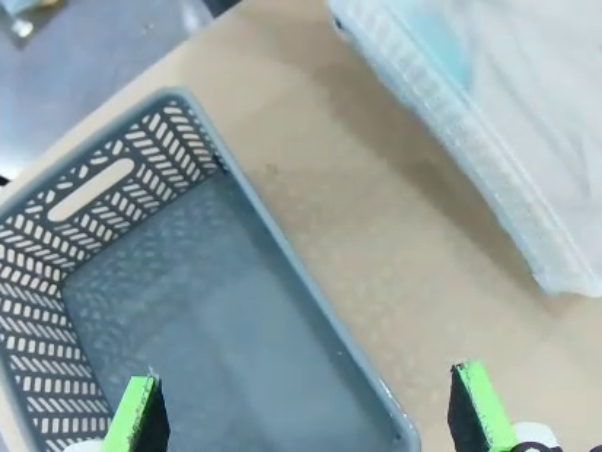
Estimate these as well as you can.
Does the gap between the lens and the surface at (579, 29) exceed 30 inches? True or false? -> False.
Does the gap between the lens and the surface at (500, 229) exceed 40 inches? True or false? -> False.
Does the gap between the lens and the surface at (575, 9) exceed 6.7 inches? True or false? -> True.
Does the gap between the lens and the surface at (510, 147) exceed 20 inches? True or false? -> False.
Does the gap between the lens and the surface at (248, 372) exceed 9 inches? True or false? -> True.
